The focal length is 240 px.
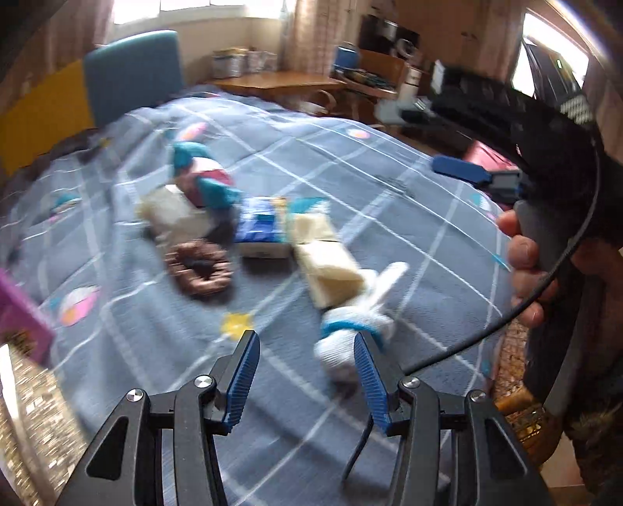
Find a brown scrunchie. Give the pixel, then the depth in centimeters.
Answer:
[201, 271], 22.9 centimeters

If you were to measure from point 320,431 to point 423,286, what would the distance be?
18.5cm

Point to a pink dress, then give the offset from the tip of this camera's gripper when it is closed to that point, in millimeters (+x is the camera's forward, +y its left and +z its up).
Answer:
(203,172), offset (114, 120, 152)

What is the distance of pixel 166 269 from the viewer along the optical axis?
23.0 cm

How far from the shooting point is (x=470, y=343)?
203 mm

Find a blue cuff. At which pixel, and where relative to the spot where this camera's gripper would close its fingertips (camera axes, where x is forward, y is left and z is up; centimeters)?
(337, 325), offset (3.4, -2.3, -0.3)

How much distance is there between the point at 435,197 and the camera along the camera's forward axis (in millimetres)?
363

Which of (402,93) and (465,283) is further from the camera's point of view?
(402,93)

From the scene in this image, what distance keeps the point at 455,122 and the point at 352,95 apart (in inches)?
67.72

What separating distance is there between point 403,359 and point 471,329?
0.099 meters

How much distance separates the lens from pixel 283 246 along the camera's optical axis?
0.240 meters

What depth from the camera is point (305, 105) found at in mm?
889

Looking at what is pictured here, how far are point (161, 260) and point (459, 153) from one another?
2890mm

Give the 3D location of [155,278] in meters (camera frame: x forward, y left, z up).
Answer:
(0.221, 0.162, -0.007)

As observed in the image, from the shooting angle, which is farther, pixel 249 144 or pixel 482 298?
pixel 249 144

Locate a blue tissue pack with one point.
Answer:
[261,226]

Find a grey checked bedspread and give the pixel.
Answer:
(351, 175)

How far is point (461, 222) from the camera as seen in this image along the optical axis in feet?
1.086

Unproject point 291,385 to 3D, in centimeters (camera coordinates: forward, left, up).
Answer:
(17.5, 1.2, -9.0)

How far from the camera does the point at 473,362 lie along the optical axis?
193 millimetres

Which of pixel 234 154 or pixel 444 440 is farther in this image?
pixel 234 154

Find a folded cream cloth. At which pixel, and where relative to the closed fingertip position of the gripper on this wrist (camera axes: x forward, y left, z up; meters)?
(331, 269), offset (0.063, -0.021, 0.037)

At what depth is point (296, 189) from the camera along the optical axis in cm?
33.0
